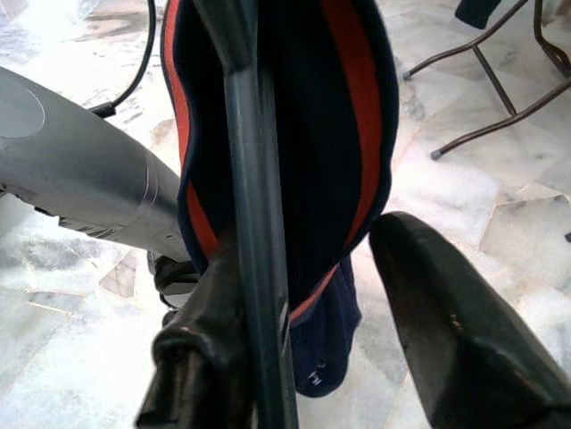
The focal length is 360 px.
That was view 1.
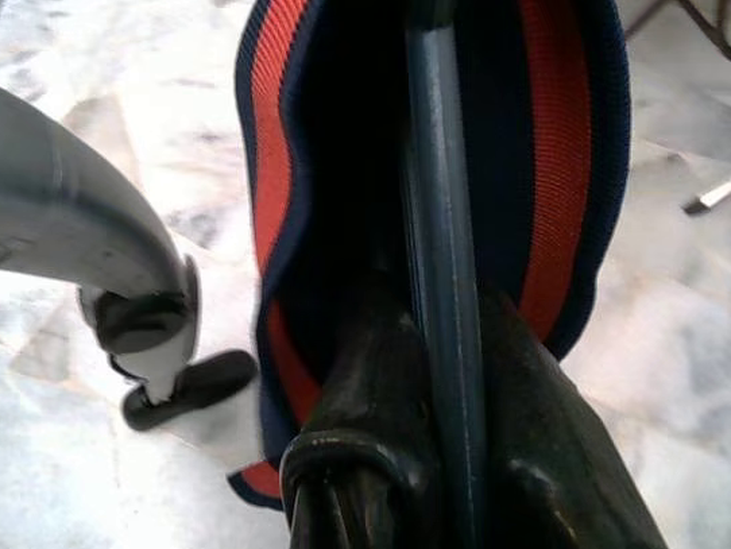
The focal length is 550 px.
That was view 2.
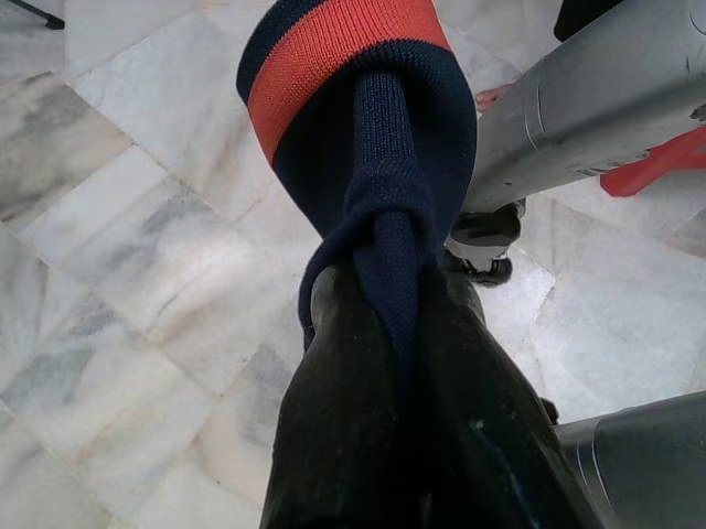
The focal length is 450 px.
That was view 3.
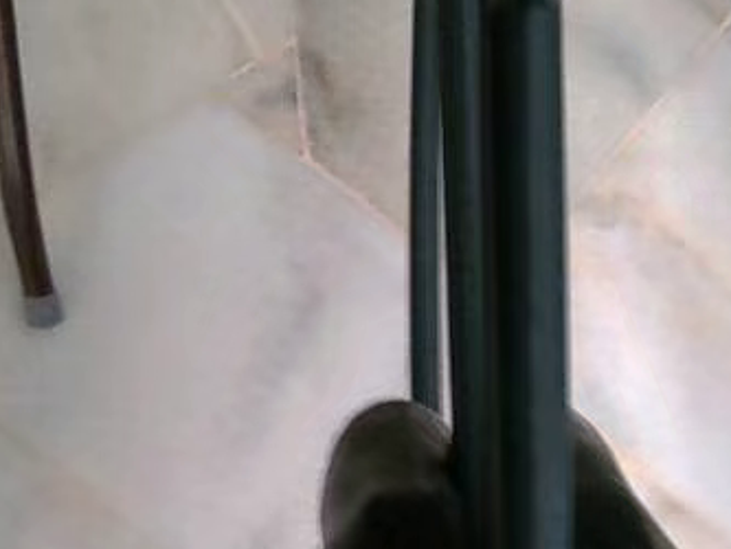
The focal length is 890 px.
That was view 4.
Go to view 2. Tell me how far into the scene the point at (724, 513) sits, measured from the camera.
29.4 inches
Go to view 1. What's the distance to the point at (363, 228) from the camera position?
3.7 inches
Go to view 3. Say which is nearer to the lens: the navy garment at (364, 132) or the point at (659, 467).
the navy garment at (364, 132)
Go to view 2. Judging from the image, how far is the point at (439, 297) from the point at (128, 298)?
15.9 inches
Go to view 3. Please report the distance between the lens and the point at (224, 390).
32.9 inches
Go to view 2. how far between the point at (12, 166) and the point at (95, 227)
2.5 inches
